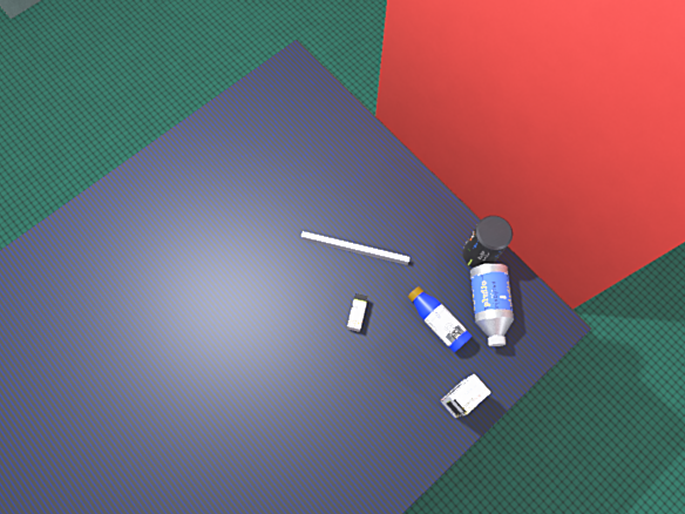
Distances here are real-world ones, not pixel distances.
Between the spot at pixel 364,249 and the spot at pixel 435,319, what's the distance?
approximately 7.7 inches
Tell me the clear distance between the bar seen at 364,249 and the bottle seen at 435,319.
approximately 2.1 inches
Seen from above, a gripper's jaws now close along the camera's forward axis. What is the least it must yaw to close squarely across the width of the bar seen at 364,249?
approximately 14°
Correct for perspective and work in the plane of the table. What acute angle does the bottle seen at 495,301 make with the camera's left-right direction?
approximately 88°
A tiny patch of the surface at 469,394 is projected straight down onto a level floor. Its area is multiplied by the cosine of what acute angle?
approximately 0°
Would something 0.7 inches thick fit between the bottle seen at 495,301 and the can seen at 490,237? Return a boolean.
false
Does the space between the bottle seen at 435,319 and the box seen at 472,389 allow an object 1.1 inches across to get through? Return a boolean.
true
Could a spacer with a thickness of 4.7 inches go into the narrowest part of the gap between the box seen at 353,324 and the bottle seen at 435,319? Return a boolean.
false
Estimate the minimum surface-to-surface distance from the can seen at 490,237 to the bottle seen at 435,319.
approximately 4.0 inches
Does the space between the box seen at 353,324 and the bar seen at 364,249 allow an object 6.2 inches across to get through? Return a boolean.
false
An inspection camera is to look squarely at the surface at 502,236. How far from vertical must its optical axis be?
approximately 1°
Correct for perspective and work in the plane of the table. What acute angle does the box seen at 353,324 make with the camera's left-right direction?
approximately 76°
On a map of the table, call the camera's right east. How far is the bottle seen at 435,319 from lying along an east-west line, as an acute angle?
approximately 49°
